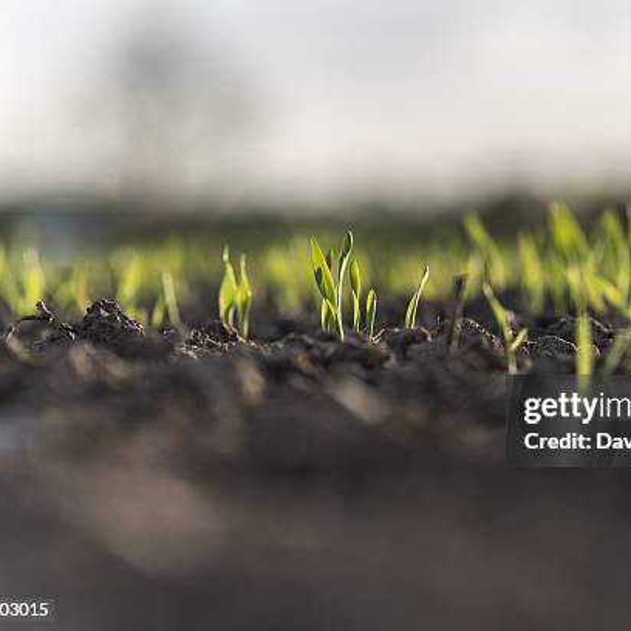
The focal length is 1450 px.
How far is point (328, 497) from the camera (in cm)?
62.9
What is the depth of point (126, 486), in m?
0.62
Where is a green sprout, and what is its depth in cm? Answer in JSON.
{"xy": [331, 283], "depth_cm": 88.8}
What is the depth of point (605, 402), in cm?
71.7
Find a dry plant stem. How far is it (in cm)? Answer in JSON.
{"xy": [457, 308], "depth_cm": 79.2}
